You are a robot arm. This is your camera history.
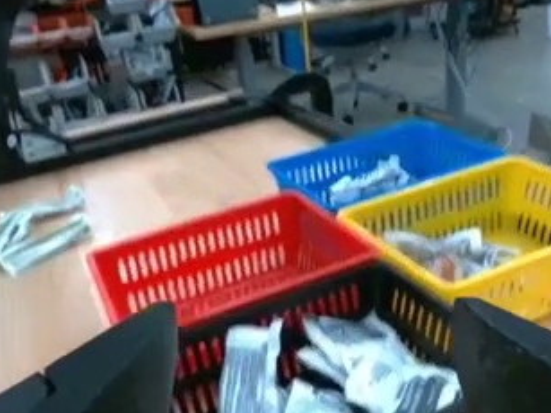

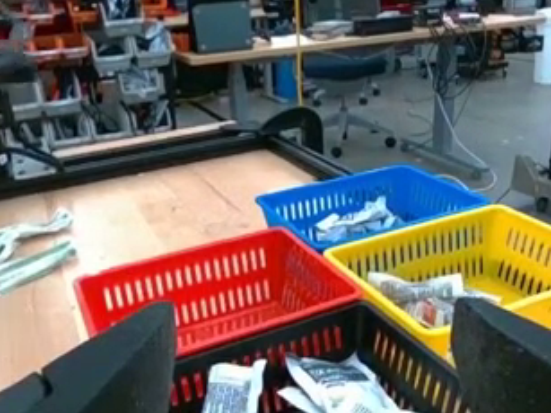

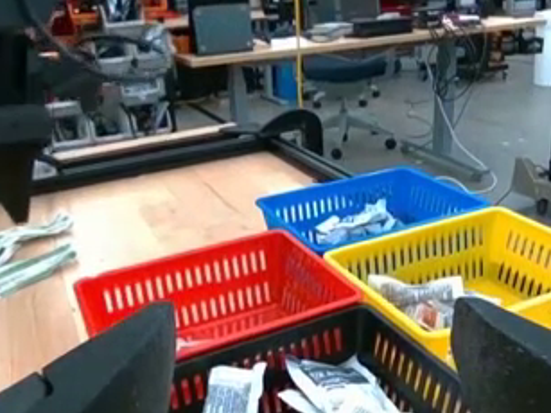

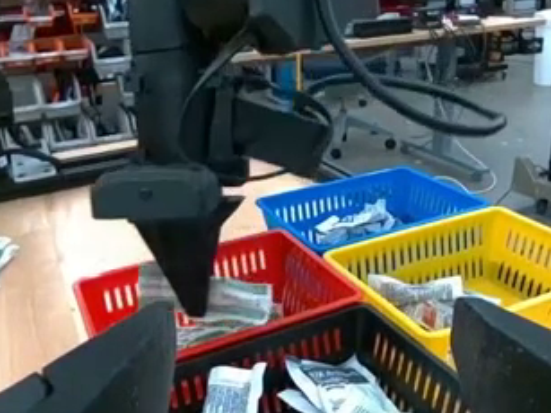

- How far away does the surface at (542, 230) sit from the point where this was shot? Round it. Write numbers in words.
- forty centimetres
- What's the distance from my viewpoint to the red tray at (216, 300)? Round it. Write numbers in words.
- thirty-seven centimetres
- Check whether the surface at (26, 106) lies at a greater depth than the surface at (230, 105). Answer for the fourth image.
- yes
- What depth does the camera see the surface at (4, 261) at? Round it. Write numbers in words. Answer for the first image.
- forty-nine centimetres
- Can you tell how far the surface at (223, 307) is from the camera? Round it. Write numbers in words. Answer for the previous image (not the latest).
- forty-one centimetres
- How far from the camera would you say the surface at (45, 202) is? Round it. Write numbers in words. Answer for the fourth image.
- sixty-eight centimetres
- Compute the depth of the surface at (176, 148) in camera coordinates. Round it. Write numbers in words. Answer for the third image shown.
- eighty-one centimetres
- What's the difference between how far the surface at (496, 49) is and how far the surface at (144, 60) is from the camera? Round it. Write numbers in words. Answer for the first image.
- two hundred centimetres
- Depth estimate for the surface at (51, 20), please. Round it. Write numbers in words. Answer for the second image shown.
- two hundred nineteen centimetres
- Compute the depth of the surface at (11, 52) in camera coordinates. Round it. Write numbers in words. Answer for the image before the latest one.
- forty-three centimetres
